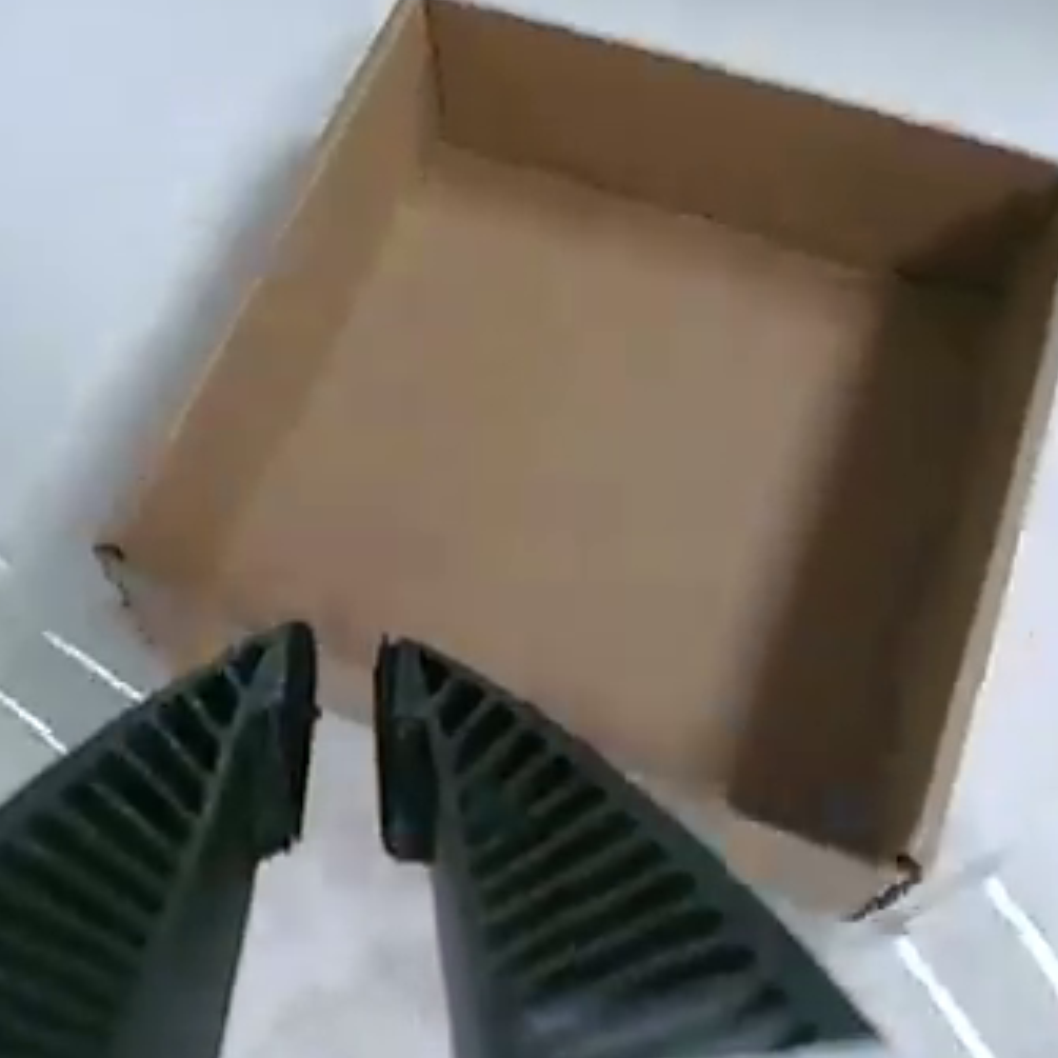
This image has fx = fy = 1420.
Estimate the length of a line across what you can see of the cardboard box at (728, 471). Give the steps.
Actual span ~ 15.2 cm
Opposite edges: (234, 328), (1007, 553)
Span in the image = sqrt((1007 - 234)**2 + (553 - 328)**2) = 805 px
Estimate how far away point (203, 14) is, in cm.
39.0
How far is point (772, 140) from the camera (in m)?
0.315
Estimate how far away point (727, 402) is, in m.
0.326
